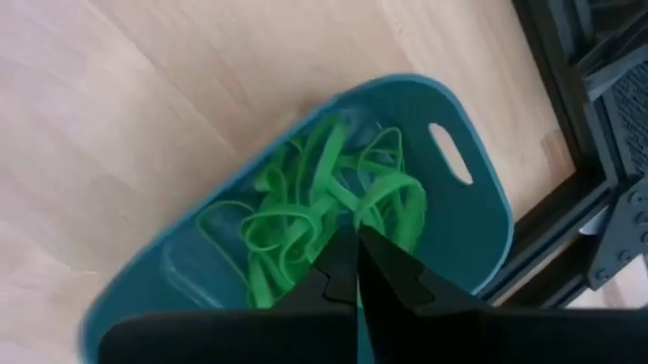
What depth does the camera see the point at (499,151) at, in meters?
0.200 meters

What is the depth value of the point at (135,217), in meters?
0.158 meters

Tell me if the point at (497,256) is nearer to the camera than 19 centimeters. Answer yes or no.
yes

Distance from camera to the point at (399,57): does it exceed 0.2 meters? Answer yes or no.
no

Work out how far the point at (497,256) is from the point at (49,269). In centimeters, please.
20.8 centimeters

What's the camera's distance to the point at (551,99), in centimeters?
19.6 centimeters

